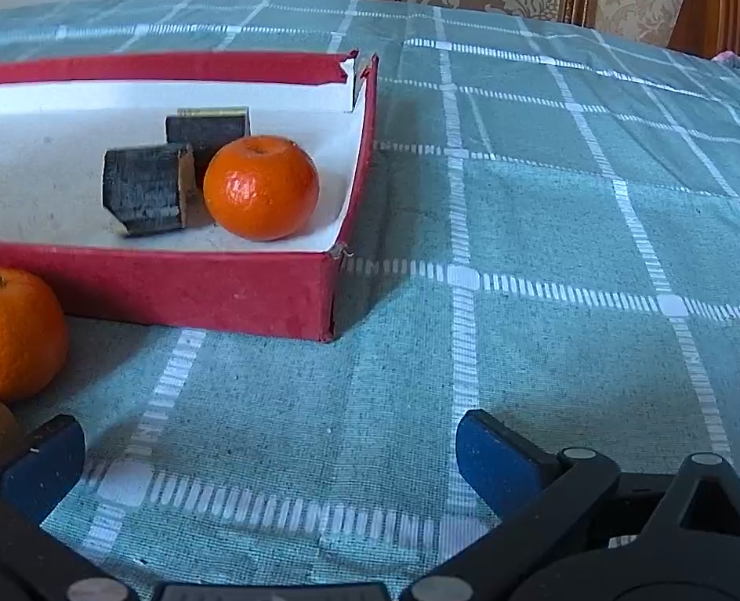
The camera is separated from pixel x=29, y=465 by 3.5 inches.
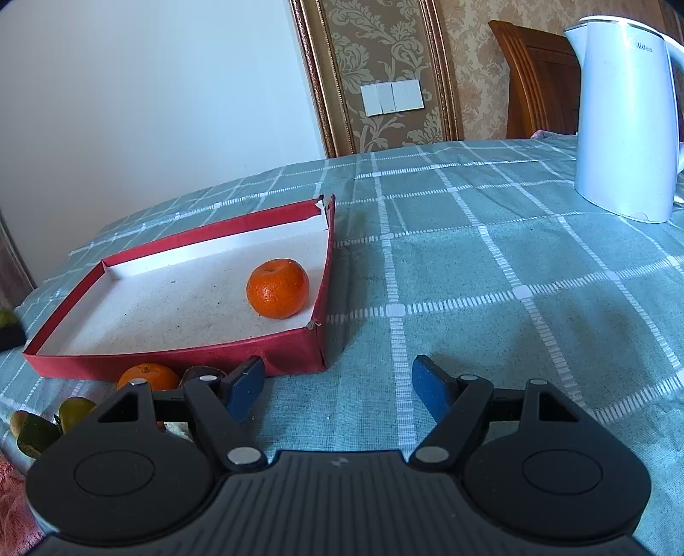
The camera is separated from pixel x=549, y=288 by 7.4 inches.
